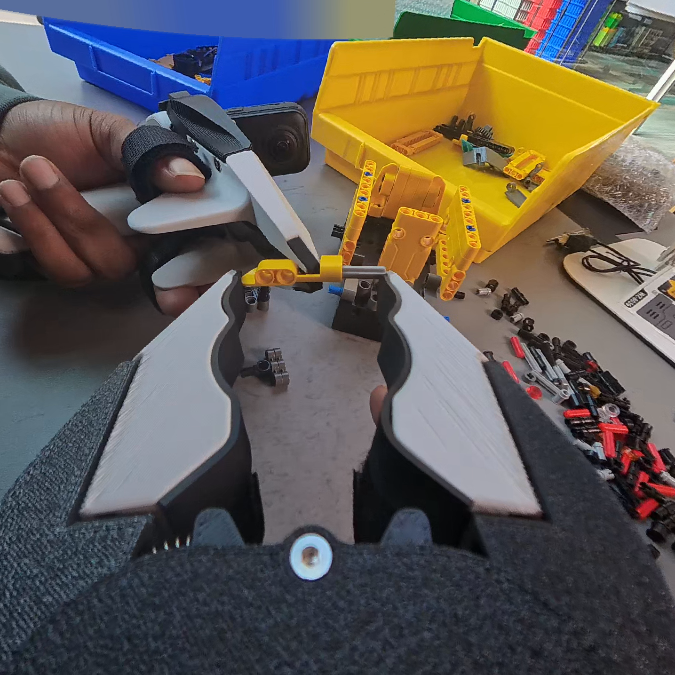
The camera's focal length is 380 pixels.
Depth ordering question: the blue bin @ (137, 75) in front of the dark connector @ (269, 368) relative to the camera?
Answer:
no
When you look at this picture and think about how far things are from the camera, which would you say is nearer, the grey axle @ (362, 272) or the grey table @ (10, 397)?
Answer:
The grey axle is in front.
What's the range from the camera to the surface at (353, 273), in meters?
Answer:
0.140 m, roughly.
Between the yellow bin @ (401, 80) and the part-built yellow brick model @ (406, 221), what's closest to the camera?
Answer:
That's the part-built yellow brick model.
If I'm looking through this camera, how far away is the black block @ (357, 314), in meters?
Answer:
It's roughly 0.228 m from the lens.
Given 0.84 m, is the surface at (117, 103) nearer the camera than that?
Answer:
yes
